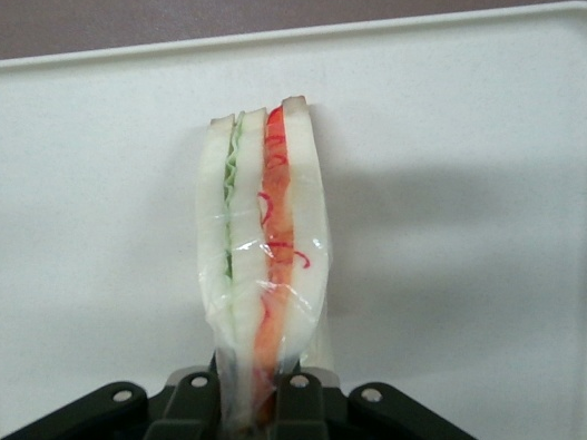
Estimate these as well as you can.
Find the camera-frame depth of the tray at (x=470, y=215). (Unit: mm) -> about 226 millimetres
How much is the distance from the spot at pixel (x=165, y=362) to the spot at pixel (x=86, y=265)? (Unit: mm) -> about 72 millimetres
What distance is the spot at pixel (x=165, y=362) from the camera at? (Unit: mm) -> about 255 millimetres
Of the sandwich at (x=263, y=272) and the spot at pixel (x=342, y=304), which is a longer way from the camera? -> the spot at pixel (x=342, y=304)
